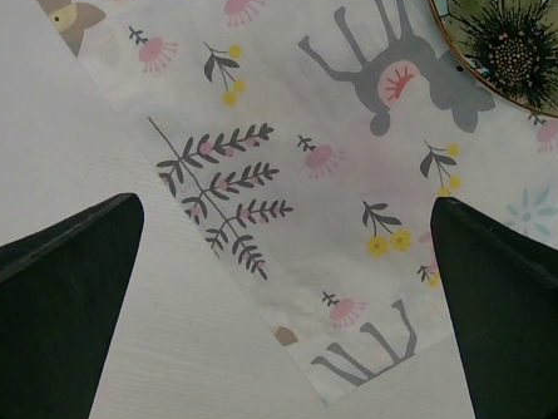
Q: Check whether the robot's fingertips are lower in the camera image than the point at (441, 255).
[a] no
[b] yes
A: a
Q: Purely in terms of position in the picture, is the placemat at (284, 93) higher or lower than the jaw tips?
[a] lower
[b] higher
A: b
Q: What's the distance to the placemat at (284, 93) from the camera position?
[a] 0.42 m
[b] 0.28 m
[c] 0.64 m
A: b
